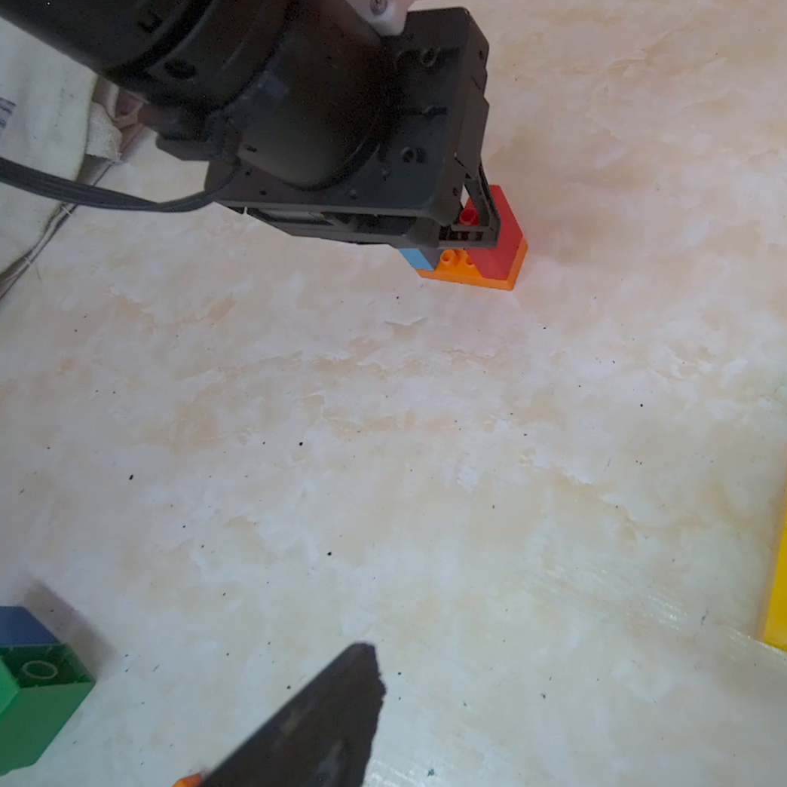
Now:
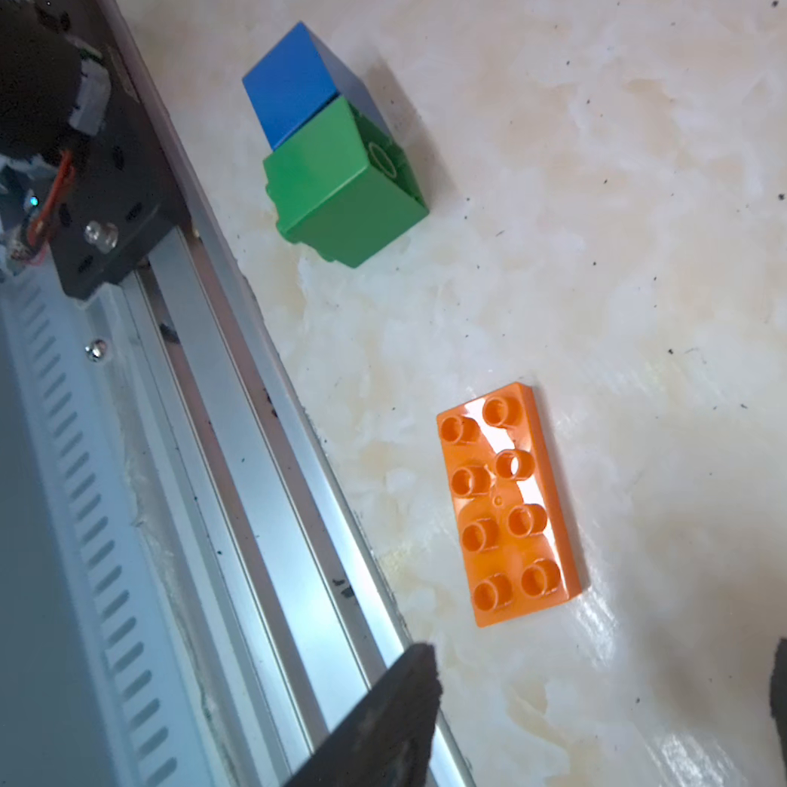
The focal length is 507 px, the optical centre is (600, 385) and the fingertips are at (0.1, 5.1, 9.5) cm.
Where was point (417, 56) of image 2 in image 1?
[69, 566]
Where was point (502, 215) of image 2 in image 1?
[155, 653]
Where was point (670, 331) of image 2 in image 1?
[285, 673]
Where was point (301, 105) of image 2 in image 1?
out of view
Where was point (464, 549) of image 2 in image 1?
out of view
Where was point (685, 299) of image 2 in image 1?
[291, 647]
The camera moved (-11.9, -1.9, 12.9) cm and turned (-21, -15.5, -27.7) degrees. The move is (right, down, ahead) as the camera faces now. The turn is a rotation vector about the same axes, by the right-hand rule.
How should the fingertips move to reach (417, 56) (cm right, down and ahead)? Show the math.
Match in image 1: (69, 566)
Lens distortion: small, but non-square pixels can throw off triangulation
Depth ≈ 21.1 cm
Right of the camera ≈ -7.6 cm
Down from the camera ≈ -12.8 cm
From the fingertips = (right, down, depth) - fingertips = (-7.6, -12.8, 21.1) - (0.1, 5.1, 9.5) = (-7.7, -17.9, 11.6) cm
Is that point where the fingertips would close? no
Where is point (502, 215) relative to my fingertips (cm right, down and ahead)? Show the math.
Match in image 1: (155, 653)
Lens distortion: small
With the camera's turn undone = (155, 653) rotated by (21, 15.5, 27.7) degrees = (349, 273)
Shift in x = 349 - 502 = -153 px
Pixels from centre = 349 - 600 = -251 px
Depth = (focal length × move right - pixels from centre × move ahead) / shift = (507 × (-11.9) - (-251) × 12.9) / (-153) = (-6033.3 - (-3237.9)) / (-153) = -2795.4 / (-153) = 18.3 cm
Right of the camera ≈ -3.5 cm
Down from the camera ≈ -5.7 cm
From the fingertips = (right, down, depth) - fingertips = (-3.5, -5.7, 18.3) - (0.1, 5.1, 9.5) = (-3.6, -10.8, 8.8) cm
Is that point where the fingertips would close? no
